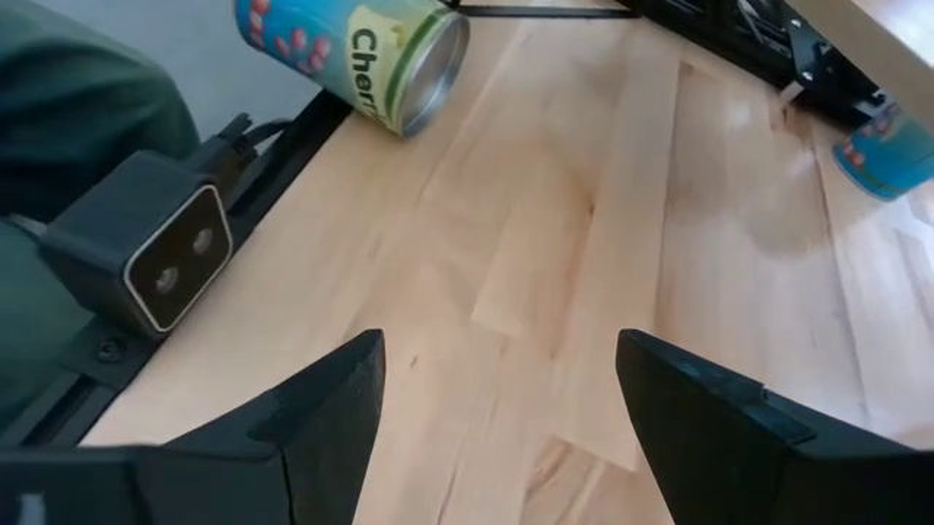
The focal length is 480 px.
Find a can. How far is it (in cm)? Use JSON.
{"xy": [883, 155], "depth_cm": 38.1}
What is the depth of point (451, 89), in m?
0.298
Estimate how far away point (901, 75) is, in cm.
14.7
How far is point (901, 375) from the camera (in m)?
0.290
